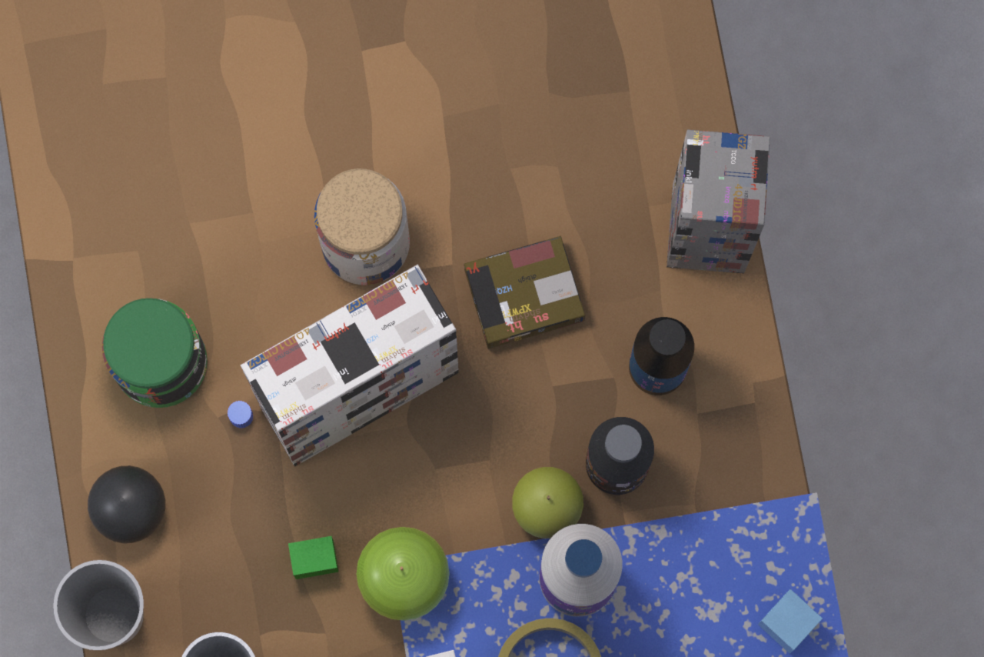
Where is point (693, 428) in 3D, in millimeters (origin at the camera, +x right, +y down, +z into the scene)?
(177, 87, 2603)

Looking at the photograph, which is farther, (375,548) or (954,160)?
(954,160)

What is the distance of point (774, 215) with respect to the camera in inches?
138.01

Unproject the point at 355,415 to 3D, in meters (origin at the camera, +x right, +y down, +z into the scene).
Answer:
(-0.116, 0.074, 2.525)

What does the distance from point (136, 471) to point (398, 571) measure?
0.243m

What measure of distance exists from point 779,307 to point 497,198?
91.2 centimetres

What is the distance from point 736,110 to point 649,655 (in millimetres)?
1117

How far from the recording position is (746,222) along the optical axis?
2.434 m

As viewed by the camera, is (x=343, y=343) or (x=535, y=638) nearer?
(x=343, y=343)

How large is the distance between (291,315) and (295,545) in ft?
0.693

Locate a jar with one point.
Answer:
(362, 226)

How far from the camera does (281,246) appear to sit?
2632 millimetres

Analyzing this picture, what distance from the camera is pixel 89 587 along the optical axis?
2543mm

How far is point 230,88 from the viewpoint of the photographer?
104.68 inches

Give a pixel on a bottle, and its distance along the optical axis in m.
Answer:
(580, 570), 2.413 m

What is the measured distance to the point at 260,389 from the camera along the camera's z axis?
7.865 feet

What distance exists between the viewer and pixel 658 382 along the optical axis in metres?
2.543

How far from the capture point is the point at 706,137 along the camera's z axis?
244.7 cm
